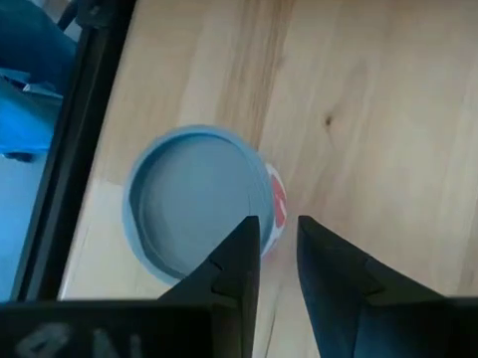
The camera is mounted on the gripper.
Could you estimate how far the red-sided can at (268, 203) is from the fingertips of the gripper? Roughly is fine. 1 cm.
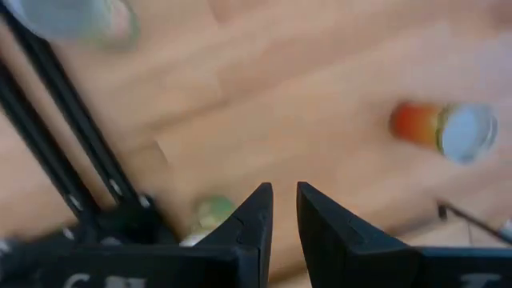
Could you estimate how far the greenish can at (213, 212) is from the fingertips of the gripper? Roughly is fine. 26 cm.
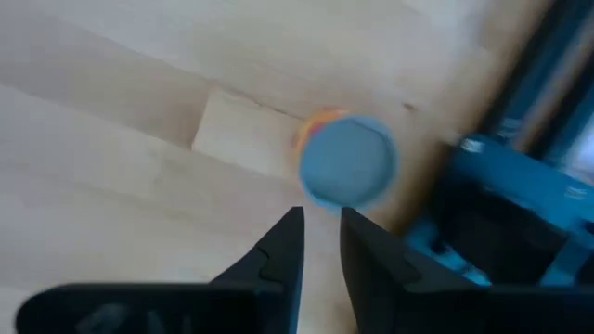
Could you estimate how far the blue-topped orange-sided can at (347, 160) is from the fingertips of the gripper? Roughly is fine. 9 cm.
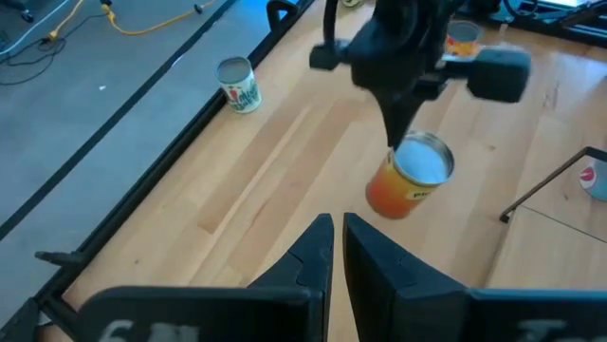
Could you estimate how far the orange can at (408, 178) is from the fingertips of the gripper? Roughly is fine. 22 cm.
